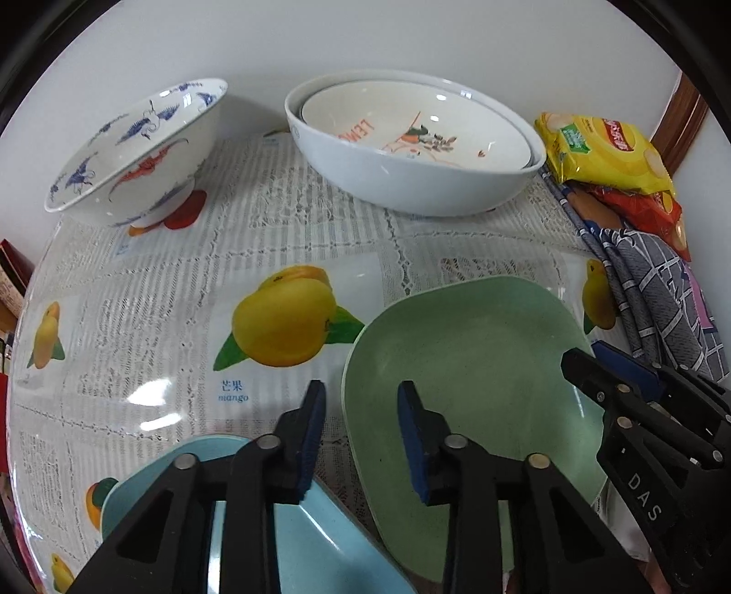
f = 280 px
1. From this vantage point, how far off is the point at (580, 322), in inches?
Roughly 6.4 inches from the viewpoint.
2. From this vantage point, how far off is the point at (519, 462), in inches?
Roughly 2.7 inches from the viewpoint.
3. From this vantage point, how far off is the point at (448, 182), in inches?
Roughly 5.1 inches from the viewpoint.
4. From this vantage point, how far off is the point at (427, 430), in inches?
Roughly 3.2 inches from the viewpoint.
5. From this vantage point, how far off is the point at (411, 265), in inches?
Roughly 6.6 inches from the viewpoint.
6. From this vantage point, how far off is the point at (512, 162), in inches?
Roughly 6.7 inches from the viewpoint.
